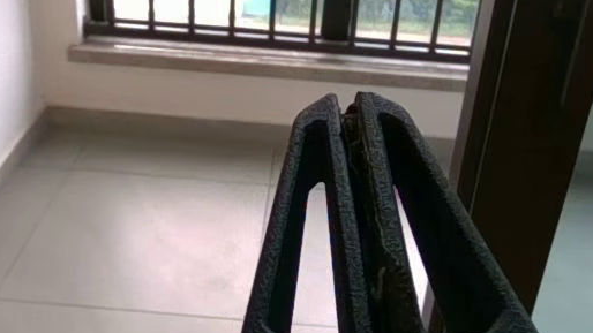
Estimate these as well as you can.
Measured from the camera, point (x=188, y=174) is 2.16 m away.
Relative to the camera, point (x=253, y=142) sits at a depth of 2.32 m.
Point (x=8, y=106) lies at roughly 2.05 m from the camera.
Comparing how far point (x=519, y=148) and point (x=147, y=189) are from the camera, the nearer is point (x=519, y=148).
By my estimate, point (x=547, y=119) is 0.61 m from the camera.
Point (x=181, y=164) is at a depth of 2.20 m.
